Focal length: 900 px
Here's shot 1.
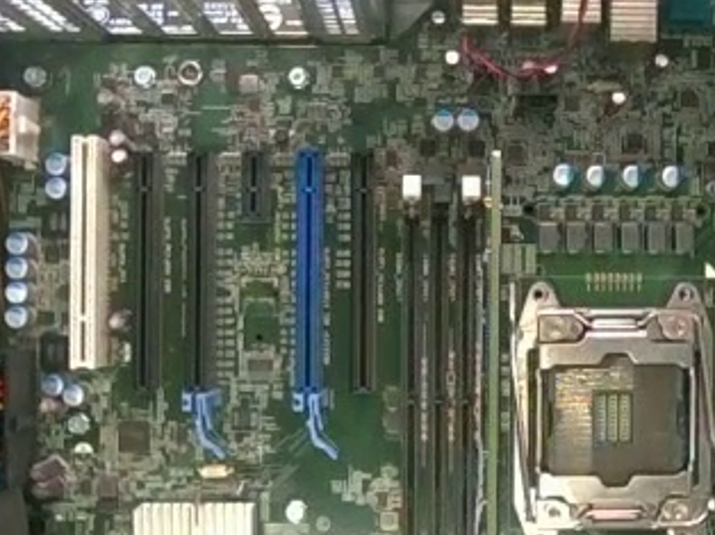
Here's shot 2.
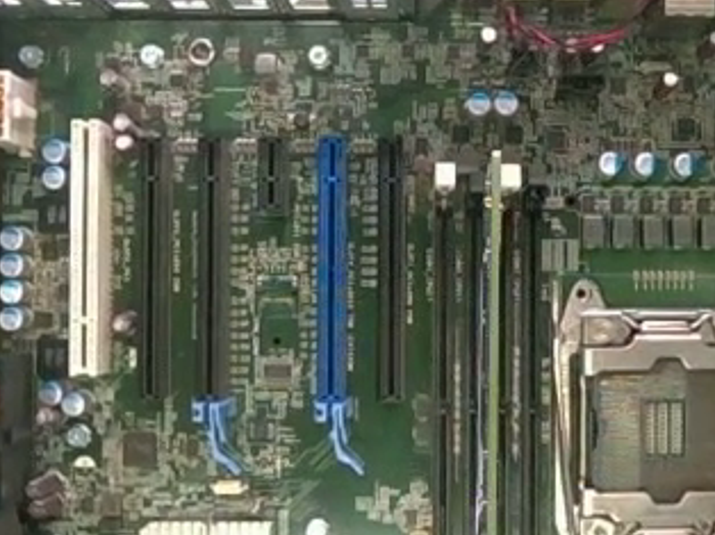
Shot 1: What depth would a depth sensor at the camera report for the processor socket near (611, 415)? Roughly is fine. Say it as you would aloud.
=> thirty-three centimetres
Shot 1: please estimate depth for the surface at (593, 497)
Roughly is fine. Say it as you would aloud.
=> thirty-three centimetres
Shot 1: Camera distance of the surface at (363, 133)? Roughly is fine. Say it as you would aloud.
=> thirty-five centimetres
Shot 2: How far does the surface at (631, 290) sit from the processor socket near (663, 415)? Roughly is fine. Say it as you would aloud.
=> five centimetres
